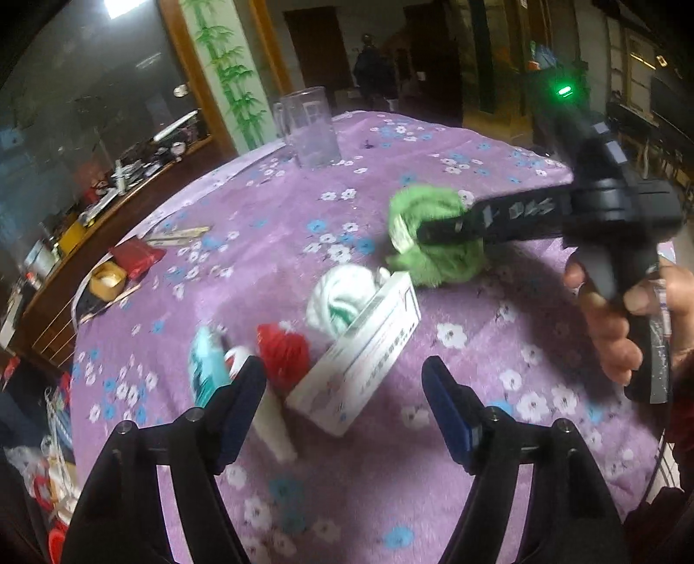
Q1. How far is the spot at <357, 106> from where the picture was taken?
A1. Approximately 2.843 m

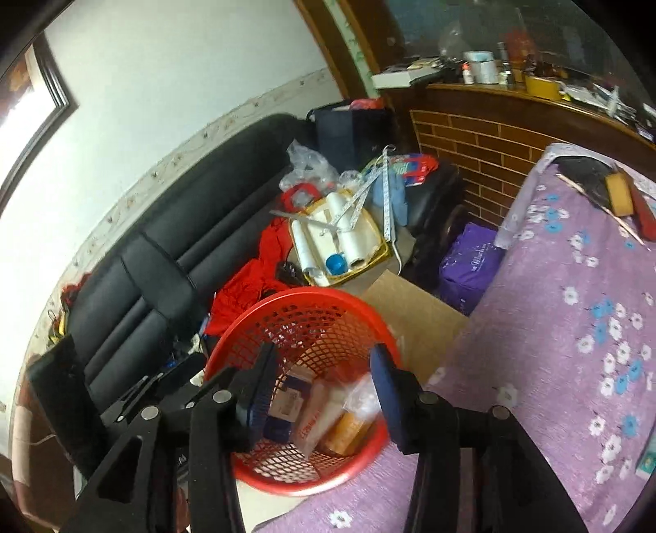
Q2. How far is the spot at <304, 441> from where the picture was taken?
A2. Approximately 0.252 m

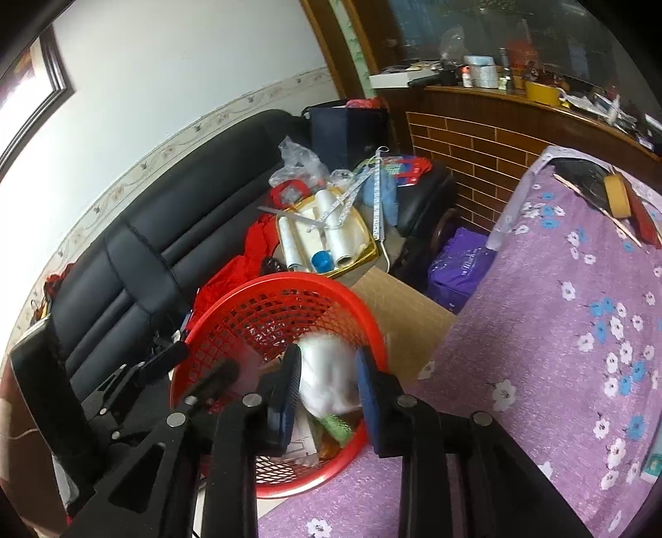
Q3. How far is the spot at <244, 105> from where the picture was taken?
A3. Approximately 0.957 m

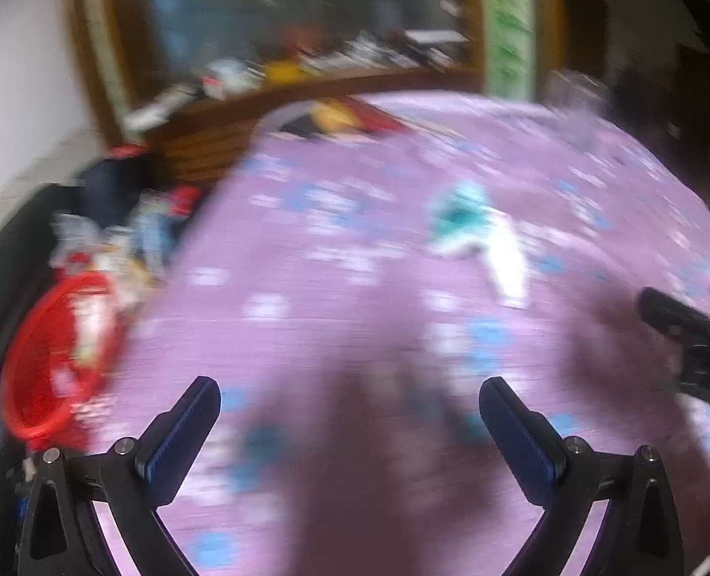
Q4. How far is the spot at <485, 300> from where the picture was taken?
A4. Approximately 0.220 m

